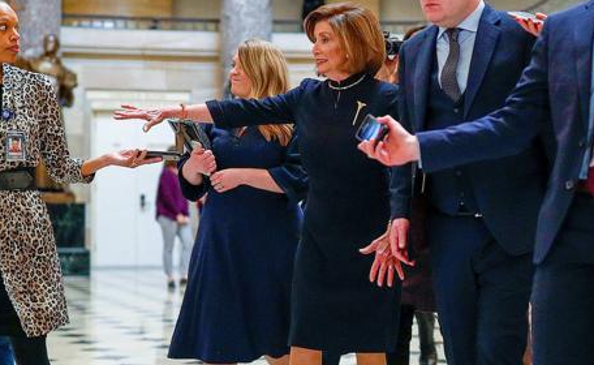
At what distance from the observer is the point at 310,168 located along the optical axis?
4.64 meters

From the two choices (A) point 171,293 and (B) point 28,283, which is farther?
(A) point 171,293

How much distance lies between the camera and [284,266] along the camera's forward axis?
5294 mm

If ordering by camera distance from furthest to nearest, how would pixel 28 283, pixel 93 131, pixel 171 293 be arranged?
1. pixel 93 131
2. pixel 171 293
3. pixel 28 283

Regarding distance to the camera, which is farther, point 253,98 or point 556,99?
point 253,98

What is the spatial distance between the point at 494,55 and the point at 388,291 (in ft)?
3.79

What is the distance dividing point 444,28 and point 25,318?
176cm

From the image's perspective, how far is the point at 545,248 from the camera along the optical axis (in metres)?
3.04

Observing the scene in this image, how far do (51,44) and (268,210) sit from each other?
520 inches

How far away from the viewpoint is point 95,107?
21.2 metres

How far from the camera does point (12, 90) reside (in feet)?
15.1

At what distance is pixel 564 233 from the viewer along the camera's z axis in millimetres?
3012

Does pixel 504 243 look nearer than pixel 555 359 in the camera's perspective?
No

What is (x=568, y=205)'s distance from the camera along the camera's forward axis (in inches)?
118

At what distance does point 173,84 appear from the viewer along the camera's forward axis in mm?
21079

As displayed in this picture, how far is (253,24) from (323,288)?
599 inches

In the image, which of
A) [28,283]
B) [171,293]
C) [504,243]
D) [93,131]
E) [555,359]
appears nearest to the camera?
[555,359]

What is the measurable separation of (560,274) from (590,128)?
35 centimetres

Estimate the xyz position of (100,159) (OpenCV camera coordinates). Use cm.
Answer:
(-70, -8, 459)

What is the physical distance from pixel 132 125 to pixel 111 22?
1.84 m

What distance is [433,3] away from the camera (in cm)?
387

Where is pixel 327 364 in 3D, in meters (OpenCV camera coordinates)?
(0.13, 0.75, 5.26)

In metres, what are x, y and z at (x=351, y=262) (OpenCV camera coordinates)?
(0.19, 0.29, 4.56)
